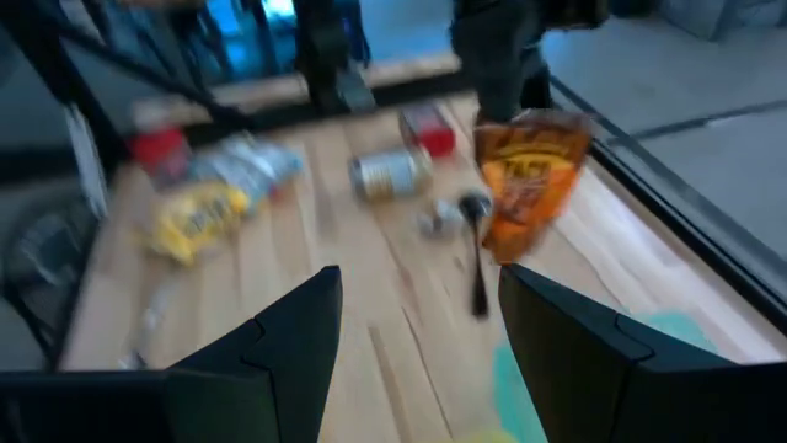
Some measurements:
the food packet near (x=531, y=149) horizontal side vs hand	right
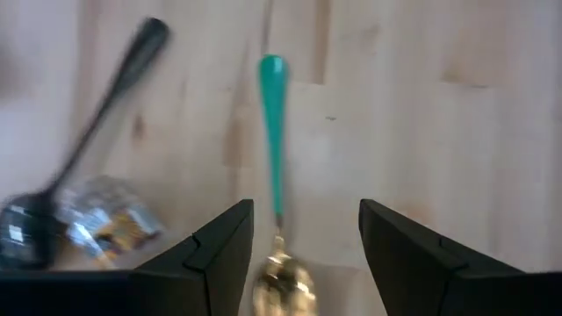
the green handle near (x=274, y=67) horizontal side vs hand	left
